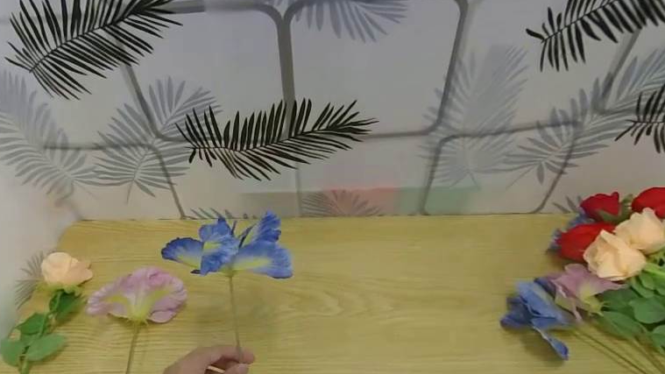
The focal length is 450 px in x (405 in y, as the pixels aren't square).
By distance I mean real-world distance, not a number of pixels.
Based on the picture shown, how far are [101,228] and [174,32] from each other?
430 mm

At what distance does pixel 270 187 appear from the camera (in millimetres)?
689

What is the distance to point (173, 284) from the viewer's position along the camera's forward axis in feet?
1.936

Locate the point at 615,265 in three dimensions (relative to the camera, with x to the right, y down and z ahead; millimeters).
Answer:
(333, 105, 576)

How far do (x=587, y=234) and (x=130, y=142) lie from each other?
64.6cm

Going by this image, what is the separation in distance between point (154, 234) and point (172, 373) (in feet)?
1.343

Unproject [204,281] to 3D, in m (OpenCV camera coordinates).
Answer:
(-0.194, 0.158, 0.659)

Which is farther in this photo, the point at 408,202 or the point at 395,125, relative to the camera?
the point at 408,202

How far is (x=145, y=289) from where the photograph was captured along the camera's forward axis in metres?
0.579

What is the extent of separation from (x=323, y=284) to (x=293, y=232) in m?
0.123

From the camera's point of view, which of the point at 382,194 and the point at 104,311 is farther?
the point at 382,194

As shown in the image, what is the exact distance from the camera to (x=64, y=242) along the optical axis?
73.2 centimetres

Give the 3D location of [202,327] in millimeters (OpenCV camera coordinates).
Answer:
(-177, 213, 591)

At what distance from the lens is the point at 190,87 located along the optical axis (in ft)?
1.822

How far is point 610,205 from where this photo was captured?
691 millimetres

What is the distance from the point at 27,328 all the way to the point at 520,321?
664 millimetres

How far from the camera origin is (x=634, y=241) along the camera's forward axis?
59.8 centimetres

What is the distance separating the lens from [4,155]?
58.3cm

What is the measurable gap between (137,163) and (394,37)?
40.6cm

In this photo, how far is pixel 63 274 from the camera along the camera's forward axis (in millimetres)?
614
